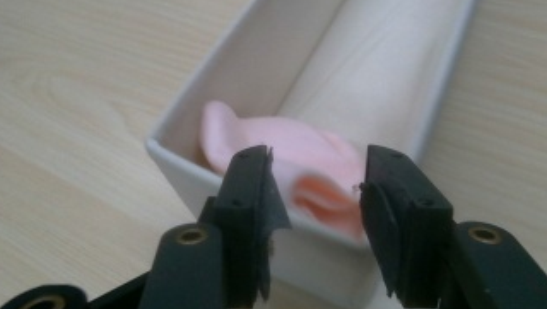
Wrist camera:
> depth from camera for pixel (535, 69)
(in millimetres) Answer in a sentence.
From the lens, pixel (535, 69) is about 280 mm away.
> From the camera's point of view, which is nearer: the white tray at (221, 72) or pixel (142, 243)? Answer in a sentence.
Between the white tray at (221, 72) and pixel (142, 243), the one closer to the camera is the white tray at (221, 72).
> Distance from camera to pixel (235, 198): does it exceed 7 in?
no
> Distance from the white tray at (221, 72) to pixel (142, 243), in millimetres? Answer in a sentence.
The distance of pixel (142, 243) from the white tray at (221, 72) is about 121 mm.
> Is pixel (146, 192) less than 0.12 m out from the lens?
no
